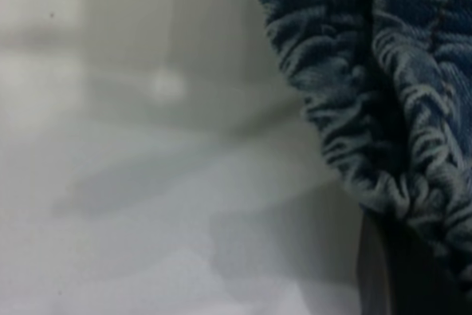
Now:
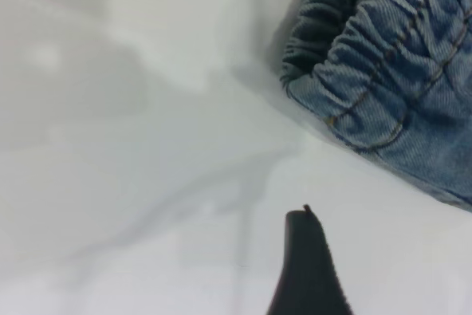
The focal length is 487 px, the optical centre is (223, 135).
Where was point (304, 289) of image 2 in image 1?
on the gripper
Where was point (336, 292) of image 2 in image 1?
on the gripper
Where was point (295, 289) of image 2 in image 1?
on the gripper
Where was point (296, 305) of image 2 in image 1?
on the gripper
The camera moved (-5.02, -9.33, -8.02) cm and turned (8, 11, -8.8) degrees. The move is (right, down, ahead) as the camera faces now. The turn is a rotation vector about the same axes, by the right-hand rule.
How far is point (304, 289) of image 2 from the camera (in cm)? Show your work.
Same point in image 1: it moves with the camera, so can't triangulate
Depth by eye ≈ 9.0 cm
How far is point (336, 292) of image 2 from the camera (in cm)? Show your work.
Same point in image 1: it moves with the camera, so can't triangulate
Depth by eye ≈ 9.0 cm
